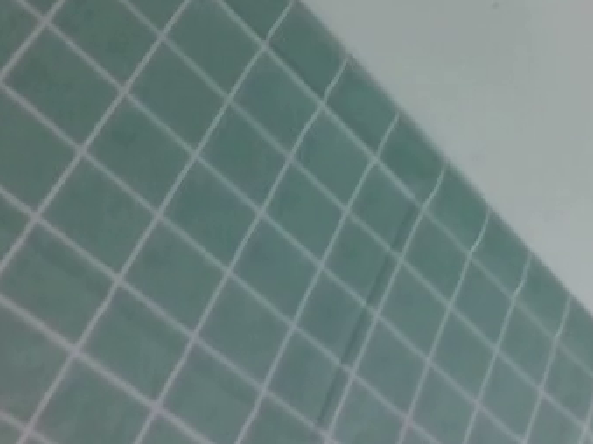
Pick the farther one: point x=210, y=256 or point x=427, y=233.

It's point x=427, y=233.

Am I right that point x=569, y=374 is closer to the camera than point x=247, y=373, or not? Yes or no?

no

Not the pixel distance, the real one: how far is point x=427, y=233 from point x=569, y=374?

roughly 161 mm

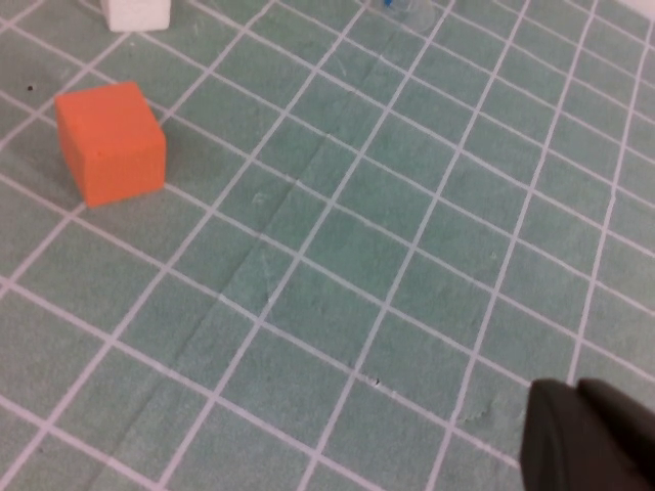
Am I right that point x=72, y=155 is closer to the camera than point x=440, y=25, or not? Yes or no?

yes

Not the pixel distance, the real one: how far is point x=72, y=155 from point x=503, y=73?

roughly 286 mm

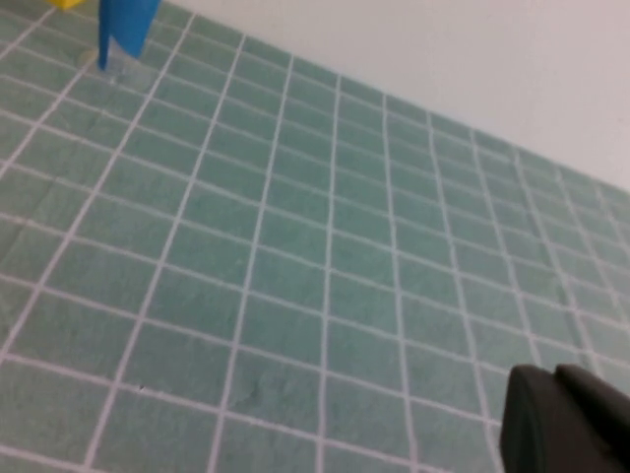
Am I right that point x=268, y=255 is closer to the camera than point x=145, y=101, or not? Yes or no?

yes

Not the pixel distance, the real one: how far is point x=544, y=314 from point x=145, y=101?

roughly 329 mm

